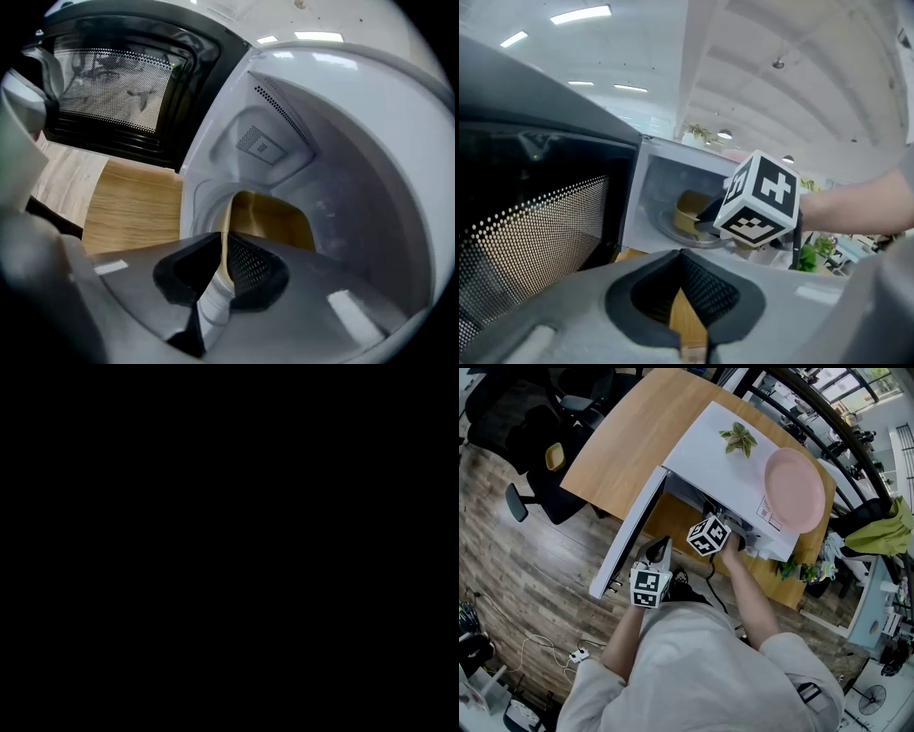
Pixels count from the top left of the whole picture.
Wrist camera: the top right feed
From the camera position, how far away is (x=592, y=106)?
0.206 ft

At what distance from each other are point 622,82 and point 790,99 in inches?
204.76

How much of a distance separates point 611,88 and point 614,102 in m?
0.585

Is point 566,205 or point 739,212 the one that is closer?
point 566,205

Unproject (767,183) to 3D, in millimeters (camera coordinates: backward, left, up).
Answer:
(-114, -77, -1)

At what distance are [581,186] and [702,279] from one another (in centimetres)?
12.1

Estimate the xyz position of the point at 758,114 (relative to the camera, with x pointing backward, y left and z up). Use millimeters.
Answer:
(-3886, -2443, 2298)

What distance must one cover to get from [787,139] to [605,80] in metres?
7.055

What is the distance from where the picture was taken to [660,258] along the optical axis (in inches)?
3.35

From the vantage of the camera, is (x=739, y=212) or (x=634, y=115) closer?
(x=739, y=212)

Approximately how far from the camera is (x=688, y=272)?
89 mm

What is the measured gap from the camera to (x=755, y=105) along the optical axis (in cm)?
361.0

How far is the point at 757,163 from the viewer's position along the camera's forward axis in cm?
12.3

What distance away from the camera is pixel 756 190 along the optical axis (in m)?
0.110

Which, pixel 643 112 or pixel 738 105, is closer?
pixel 738 105

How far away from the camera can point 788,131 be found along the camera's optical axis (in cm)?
403.9

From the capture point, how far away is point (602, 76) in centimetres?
324.6
